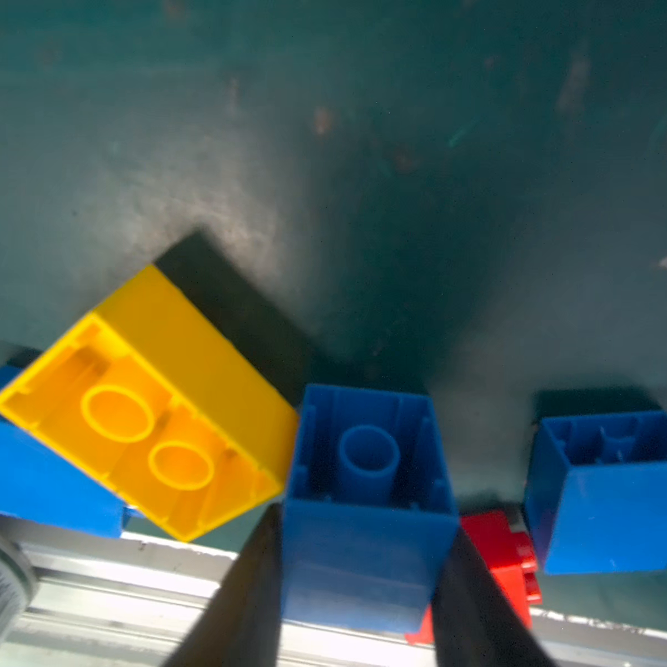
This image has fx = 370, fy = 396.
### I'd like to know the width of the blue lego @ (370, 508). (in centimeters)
Around 3.2 cm, I'd say.

